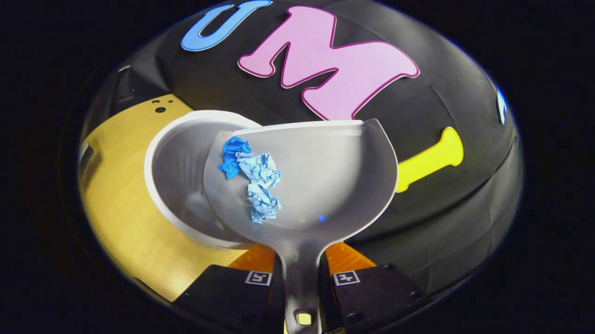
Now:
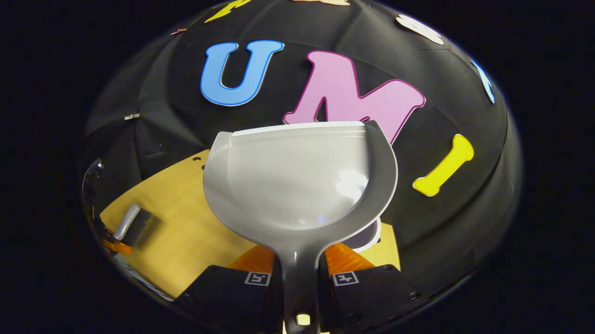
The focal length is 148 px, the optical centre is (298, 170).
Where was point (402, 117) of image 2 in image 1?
[382, 80]
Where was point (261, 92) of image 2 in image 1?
[228, 38]
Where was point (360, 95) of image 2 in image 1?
[332, 45]
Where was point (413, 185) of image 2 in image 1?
hidden
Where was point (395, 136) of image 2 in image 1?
[367, 100]
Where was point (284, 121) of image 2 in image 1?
[239, 65]
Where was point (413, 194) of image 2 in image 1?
hidden
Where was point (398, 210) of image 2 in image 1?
hidden
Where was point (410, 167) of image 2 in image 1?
hidden
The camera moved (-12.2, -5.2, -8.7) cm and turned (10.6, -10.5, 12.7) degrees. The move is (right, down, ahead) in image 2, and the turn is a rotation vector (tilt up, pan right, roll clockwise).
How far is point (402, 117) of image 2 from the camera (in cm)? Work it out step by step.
Match in image 1: (382, 80)
Lens distortion: too large to triangulate
Depth by eye ≈ 33.5 cm
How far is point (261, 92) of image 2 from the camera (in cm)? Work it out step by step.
Match in image 1: (228, 38)
Lens distortion: too large to triangulate
Depth by eye ≈ 41.5 cm
